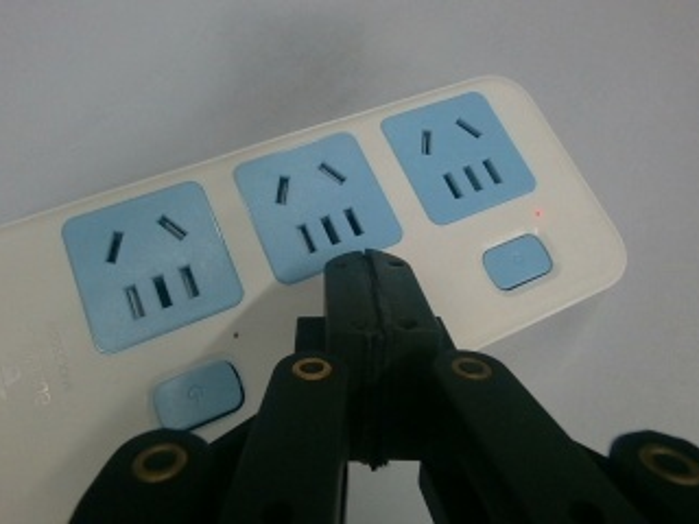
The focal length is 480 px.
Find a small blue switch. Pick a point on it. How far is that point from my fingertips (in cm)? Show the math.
Where the fingertips would meet: pixel (361, 293), depth ≈ 11.4 cm
Small blue switch: pixel (199, 396), depth ≈ 10.2 cm
Forward = object depth − fingertip depth = 10.2 − 11.4 = -1.2 cm
Right of the fingertips ≈ -3.6 cm
Down from the fingertips ≈ 2.1 cm
Distance = √(forward² + right² + down²) = √((-1.2)² + (-3.6)² + 2.1²) = 4.3 cm
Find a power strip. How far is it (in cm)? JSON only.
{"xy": [108, 313], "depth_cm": 10.5}
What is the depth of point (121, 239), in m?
0.111
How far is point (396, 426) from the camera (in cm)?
7.9
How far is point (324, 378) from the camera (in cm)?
6.9
